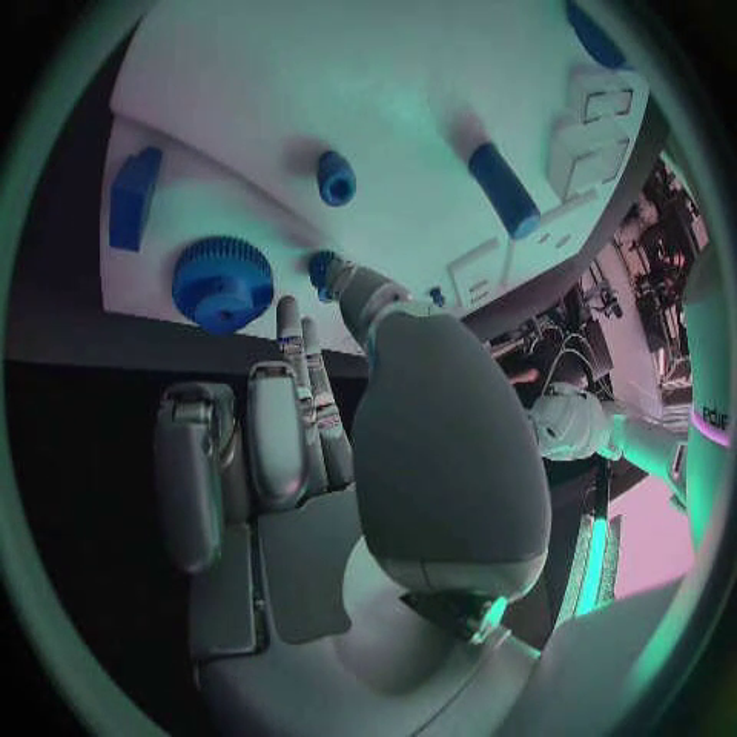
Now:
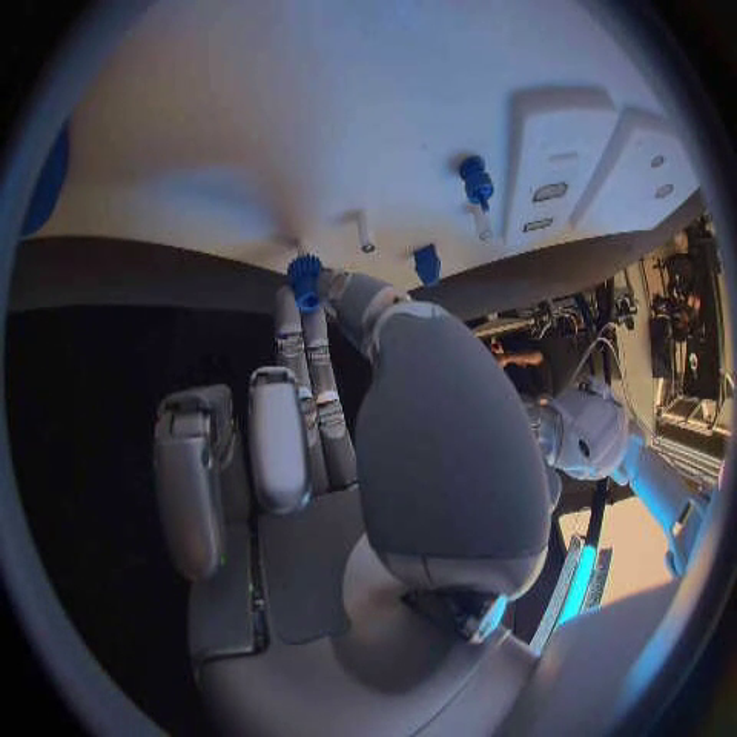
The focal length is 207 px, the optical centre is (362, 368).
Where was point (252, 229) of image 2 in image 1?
[331, 335]
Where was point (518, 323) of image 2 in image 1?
[509, 345]
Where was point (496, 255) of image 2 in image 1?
[462, 315]
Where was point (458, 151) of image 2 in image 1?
[426, 289]
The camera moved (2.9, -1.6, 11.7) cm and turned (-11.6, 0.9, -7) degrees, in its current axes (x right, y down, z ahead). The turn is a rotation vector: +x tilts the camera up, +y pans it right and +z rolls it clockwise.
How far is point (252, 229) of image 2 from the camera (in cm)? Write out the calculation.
Match in image 1: (331, 335)
Lens distortion: too large to triangulate
Estimated depth ~ 9.3 cm
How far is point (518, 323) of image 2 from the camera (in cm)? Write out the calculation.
Match in image 1: (509, 345)
Lens distortion: too large to triangulate
Estimated depth ~ 128.5 cm
